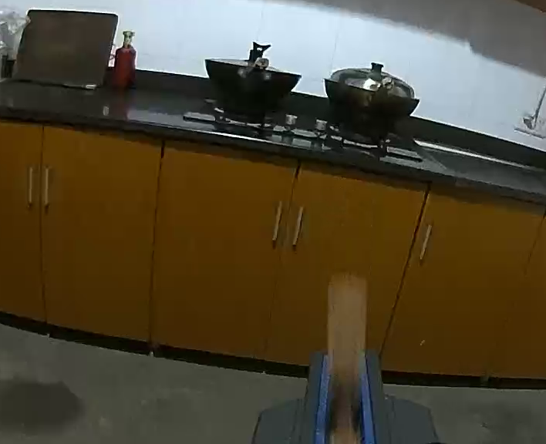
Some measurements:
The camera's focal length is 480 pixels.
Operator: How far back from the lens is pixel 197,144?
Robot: The camera is 127.5 cm from pixel 197,144.
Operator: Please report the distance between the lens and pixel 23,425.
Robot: Its depth is about 109.8 cm.
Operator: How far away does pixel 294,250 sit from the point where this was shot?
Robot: Pixel 294,250 sits about 136.8 cm away.
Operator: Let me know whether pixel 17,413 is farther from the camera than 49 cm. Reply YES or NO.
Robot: YES
